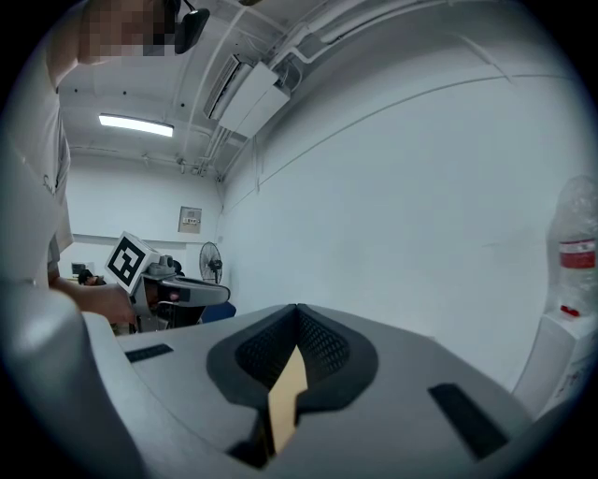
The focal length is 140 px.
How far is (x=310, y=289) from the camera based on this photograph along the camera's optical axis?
104.0cm

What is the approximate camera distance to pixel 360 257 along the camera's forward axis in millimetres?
795

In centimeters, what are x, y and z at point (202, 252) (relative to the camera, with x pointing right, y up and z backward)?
(-174.2, -28.1, -221.0)

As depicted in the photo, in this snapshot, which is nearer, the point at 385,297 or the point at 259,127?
the point at 385,297

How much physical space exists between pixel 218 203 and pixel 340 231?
3.139 meters

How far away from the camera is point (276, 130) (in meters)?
1.671

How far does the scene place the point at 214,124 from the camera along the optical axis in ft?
5.602

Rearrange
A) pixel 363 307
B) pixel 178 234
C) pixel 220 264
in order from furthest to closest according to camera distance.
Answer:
pixel 178 234 > pixel 220 264 > pixel 363 307

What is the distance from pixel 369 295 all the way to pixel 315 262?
44.3cm

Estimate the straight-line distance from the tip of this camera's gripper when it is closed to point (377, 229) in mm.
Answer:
773

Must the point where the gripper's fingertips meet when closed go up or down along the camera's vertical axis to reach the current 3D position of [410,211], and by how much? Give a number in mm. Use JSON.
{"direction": "up", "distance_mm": 179}

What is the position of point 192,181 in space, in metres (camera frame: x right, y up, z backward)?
(-2.426, 1.222, -2.593)

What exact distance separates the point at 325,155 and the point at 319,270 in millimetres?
905

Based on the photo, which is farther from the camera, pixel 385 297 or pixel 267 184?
pixel 267 184

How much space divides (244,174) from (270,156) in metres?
0.800

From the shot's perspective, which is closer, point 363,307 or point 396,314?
point 396,314

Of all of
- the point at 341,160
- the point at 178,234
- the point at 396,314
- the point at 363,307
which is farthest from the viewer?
the point at 178,234

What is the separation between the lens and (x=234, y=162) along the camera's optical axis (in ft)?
8.201

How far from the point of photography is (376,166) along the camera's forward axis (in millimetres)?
750

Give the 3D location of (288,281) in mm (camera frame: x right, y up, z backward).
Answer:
(-106, -403, -1232)

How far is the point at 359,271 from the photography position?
790mm

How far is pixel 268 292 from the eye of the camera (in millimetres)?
1444

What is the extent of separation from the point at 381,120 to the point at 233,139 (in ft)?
7.723

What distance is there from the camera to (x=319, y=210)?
1.046 metres

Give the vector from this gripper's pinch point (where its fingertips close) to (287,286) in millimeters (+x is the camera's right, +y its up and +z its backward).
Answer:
(-109, -405, -1129)

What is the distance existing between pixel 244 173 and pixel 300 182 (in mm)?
1532

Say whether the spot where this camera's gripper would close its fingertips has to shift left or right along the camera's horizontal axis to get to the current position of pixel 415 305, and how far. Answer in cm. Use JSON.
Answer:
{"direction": "right", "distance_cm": 58.4}
